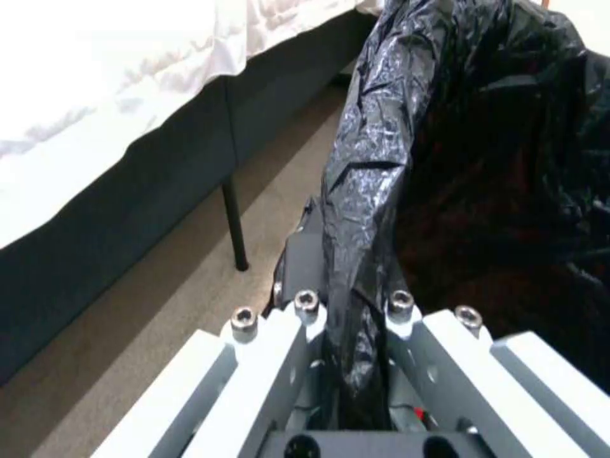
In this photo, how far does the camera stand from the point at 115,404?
50.4 cm

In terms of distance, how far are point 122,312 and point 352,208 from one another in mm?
660

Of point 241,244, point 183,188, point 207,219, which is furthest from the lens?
point 207,219

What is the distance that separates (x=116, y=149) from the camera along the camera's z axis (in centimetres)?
29.1

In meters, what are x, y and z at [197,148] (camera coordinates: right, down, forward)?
(-0.158, -0.091, 0.454)

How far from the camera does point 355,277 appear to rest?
3.85 inches

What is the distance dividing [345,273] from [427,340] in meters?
0.028

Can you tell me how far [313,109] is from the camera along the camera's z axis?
125.9 centimetres

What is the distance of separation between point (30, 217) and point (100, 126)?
0.253ft

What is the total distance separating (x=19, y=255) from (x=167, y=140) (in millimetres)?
178

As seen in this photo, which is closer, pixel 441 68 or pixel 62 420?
pixel 441 68

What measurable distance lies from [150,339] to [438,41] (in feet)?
1.975

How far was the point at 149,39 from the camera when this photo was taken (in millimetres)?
298

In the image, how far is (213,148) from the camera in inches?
19.15

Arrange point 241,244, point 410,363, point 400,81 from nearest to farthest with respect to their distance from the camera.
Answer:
1. point 410,363
2. point 400,81
3. point 241,244

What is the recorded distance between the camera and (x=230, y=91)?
0.488 metres

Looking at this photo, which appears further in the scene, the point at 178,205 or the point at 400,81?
the point at 178,205

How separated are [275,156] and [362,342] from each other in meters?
0.950

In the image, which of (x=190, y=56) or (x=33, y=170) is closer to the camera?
(x=33, y=170)

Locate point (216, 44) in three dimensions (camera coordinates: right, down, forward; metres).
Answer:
(-0.111, -0.173, 0.385)

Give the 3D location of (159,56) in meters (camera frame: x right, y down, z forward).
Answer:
(-0.148, -0.132, 0.312)

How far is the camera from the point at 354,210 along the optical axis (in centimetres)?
10.6

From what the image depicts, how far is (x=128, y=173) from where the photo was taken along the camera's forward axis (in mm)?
358
